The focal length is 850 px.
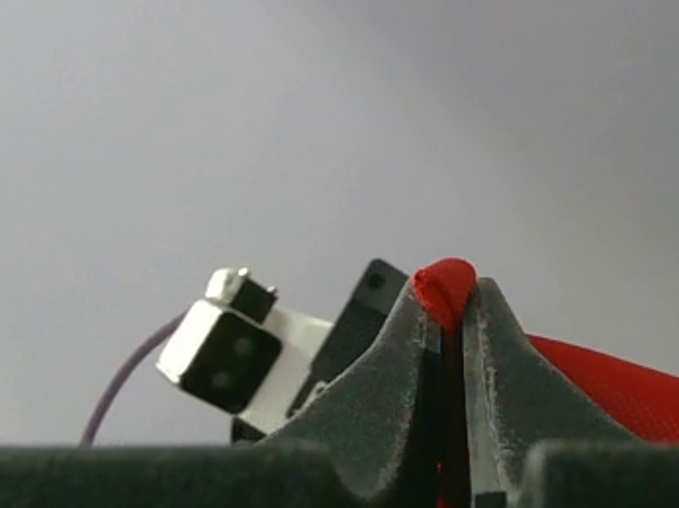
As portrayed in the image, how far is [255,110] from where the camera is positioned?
0.785m

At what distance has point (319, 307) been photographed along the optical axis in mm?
829

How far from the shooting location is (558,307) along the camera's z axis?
0.807m

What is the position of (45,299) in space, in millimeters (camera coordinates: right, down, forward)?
(-275, 42, 861)

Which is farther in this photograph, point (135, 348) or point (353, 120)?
point (135, 348)

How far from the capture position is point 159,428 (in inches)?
34.67

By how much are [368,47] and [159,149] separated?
0.214 meters

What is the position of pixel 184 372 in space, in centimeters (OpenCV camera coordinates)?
(-6.8, 5.3, 40.4)

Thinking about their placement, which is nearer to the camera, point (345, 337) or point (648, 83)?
point (345, 337)

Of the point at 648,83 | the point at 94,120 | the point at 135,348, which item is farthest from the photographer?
the point at 135,348

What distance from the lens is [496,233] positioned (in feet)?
2.602

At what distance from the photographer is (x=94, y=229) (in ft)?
2.738

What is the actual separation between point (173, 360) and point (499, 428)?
34.1 centimetres

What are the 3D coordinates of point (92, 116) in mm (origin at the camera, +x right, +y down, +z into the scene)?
(-220, -126, 803)

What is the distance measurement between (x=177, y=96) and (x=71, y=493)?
30.72 inches

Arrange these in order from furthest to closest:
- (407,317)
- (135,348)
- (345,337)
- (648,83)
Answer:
(135,348) > (648,83) > (345,337) > (407,317)

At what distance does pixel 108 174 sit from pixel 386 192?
0.840 ft

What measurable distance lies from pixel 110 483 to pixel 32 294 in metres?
0.871

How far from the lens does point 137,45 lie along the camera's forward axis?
780 mm

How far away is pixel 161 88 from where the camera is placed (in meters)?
0.789

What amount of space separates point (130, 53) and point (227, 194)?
0.498 feet

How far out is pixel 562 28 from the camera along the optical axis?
732 mm

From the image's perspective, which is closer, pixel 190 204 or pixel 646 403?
pixel 646 403
